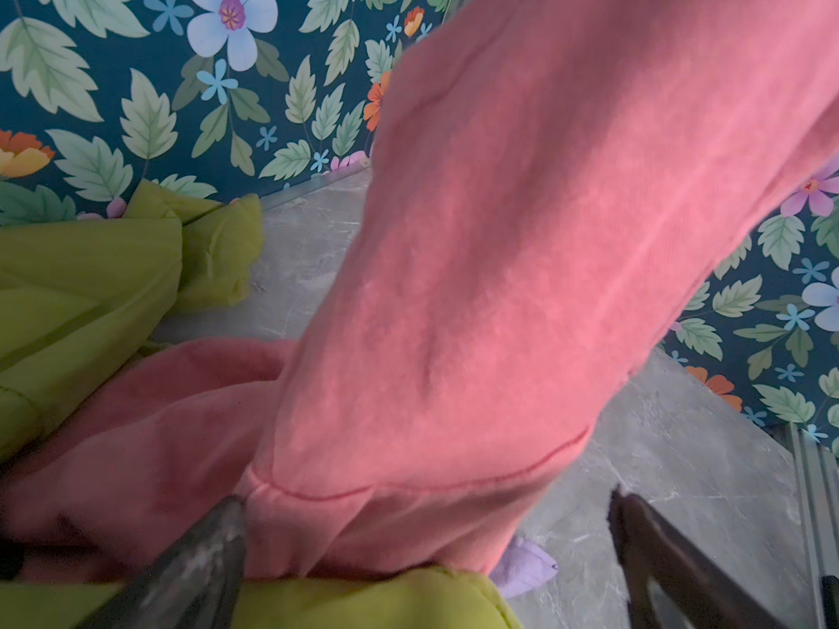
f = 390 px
- Distance from the jaw tips to the salmon-pink cloth at (x=641, y=85) along the approach axis? Tell me briefly.
- 0.7 centimetres more.
- How much should the claw move across and up or down to aim at the salmon-pink cloth at (x=641, y=85)? Tell me briefly.
- 3.3 centimetres right and 8.8 centimetres up.
